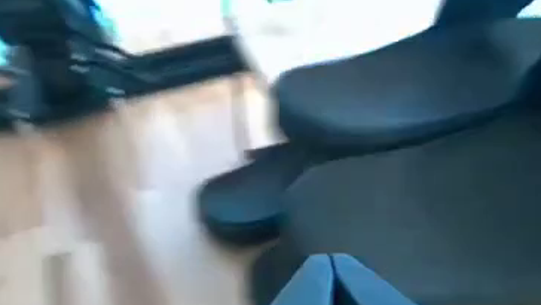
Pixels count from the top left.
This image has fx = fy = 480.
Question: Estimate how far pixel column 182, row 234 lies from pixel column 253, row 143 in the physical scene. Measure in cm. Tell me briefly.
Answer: The distance separating pixel column 253, row 143 and pixel column 182, row 234 is roughly 15 centimeters.

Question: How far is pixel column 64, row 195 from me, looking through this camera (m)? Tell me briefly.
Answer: The depth of pixel column 64, row 195 is 0.48 meters.

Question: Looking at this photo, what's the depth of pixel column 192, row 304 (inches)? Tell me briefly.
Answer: In camera coordinates, pixel column 192, row 304 has a depth of 15 inches.

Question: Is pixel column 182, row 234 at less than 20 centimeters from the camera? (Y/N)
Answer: N.

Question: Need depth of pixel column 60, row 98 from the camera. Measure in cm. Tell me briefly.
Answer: The camera is separated from pixel column 60, row 98 by 58 centimeters.

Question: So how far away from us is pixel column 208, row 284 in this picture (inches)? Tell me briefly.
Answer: Along the camera's viewing axis, pixel column 208, row 284 is 15 inches out.

